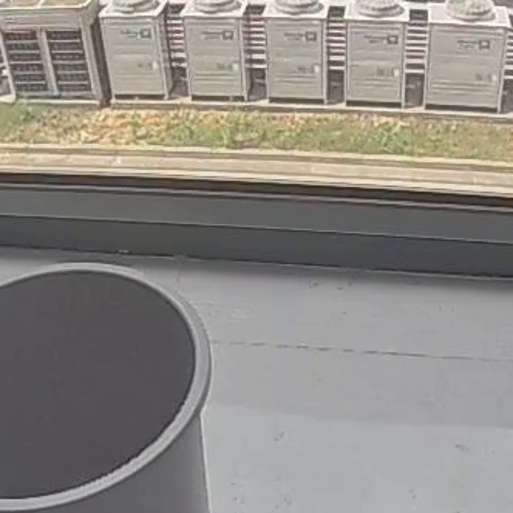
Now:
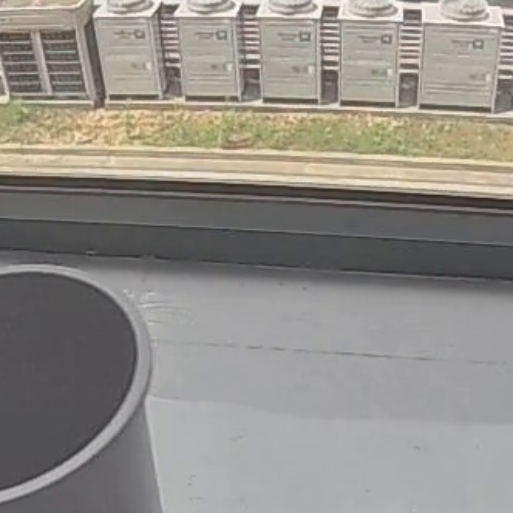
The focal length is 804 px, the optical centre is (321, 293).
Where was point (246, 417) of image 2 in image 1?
[283, 417]
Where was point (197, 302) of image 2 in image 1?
[229, 301]
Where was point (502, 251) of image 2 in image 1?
out of view
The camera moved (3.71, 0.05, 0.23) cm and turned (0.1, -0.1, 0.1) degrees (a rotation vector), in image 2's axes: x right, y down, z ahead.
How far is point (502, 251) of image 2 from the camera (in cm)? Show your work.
Match in image 1: out of view, so can't triangulate
Depth by eye ≈ 85.1 cm
